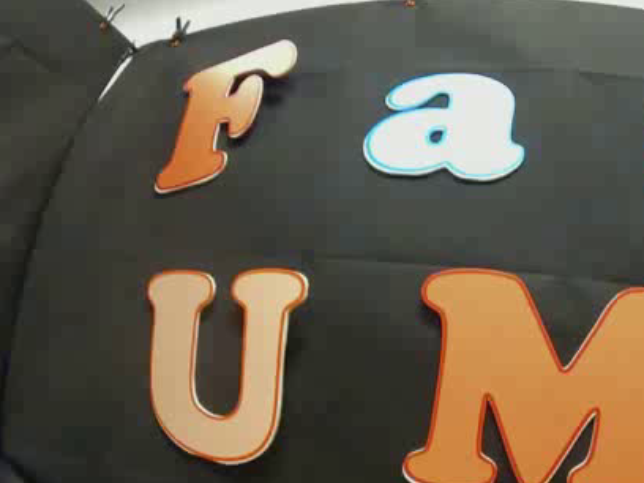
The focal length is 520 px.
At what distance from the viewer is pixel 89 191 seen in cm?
101.4

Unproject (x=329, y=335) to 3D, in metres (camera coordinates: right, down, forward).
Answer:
(0.009, 0.149, 0.699)

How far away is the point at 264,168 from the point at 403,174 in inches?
9.49

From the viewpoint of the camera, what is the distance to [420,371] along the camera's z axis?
2.098 feet

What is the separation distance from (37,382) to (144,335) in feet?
0.999

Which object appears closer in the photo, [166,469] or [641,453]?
[641,453]

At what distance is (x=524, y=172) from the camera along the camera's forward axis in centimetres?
67.1

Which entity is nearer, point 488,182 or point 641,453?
point 641,453

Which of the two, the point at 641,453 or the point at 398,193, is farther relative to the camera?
the point at 398,193

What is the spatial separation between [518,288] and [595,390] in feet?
0.597

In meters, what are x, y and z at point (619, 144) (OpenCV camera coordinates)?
(0.412, -0.187, 0.637)

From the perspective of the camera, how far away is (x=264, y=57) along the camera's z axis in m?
0.955

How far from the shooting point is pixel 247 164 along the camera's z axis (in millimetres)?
863

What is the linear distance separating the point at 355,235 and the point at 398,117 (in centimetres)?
23.0

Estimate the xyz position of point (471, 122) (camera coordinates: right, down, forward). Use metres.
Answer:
(0.211, -0.213, 0.728)

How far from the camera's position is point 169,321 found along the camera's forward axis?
0.806 meters

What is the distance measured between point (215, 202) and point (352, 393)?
437 millimetres

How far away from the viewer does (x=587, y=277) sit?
1.936 ft

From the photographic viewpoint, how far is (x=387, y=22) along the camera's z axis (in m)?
0.882

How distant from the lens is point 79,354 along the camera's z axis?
0.872 meters

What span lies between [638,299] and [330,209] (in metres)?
0.459
